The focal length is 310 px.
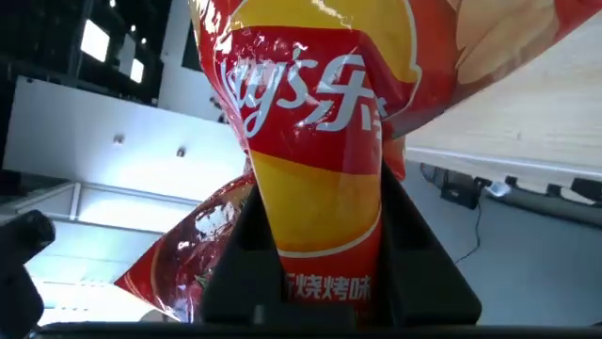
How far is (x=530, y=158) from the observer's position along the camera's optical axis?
0.236m

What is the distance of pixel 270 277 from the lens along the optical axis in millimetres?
70

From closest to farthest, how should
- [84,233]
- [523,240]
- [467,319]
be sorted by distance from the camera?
1. [467,319]
2. [523,240]
3. [84,233]

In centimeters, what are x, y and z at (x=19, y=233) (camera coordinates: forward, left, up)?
(21.5, 19.9, -4.6)

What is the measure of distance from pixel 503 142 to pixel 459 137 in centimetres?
4.9

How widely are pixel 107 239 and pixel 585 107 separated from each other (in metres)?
3.518

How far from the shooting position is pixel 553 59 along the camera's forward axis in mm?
230

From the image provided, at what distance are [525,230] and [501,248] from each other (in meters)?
0.119

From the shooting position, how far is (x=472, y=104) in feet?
0.970

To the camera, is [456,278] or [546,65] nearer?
[456,278]

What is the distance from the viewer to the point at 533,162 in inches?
9.17

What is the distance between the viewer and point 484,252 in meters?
1.240

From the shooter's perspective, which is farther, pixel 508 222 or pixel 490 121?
pixel 508 222

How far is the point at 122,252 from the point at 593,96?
3552mm

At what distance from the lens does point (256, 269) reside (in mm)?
72

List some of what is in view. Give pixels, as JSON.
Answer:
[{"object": "chip bag", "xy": [310, 141]}]

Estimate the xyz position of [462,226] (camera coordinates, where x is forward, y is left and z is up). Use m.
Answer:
(1.355, -0.732, -0.258)

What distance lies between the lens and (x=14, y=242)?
0.689 ft
